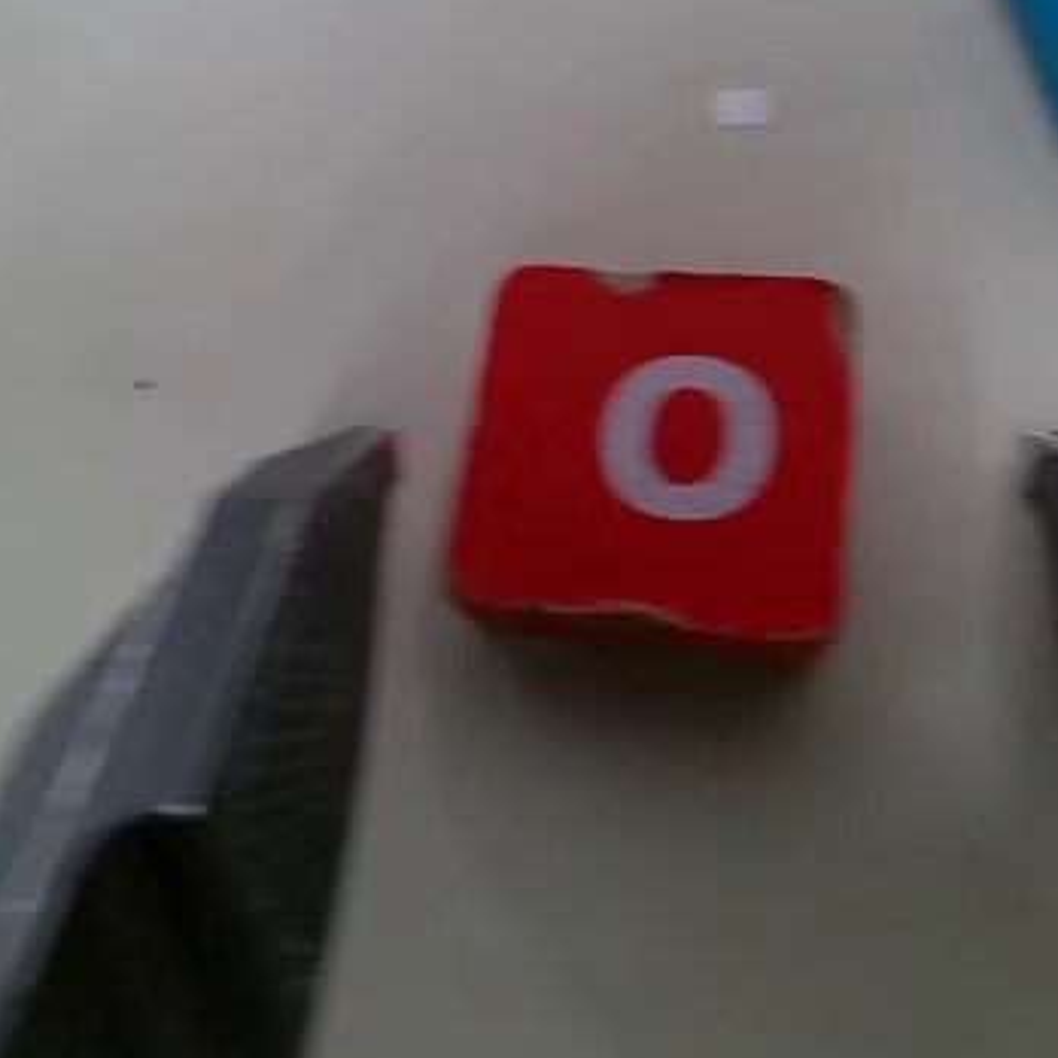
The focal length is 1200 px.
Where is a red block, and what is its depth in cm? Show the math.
Location: (661, 445)
Edges: (468, 452), (851, 473)
Size in pixels = sqrt((851 - 468)**2 + (473 - 452)**2) = 384 px
Actual size ~ 3.0 cm
Distance = focal length * actual size / size in pixels = 1200 * 3.0 / 384 = 9.4 cm
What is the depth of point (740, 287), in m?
0.099
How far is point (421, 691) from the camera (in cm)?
9.7
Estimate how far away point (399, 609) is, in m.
0.100
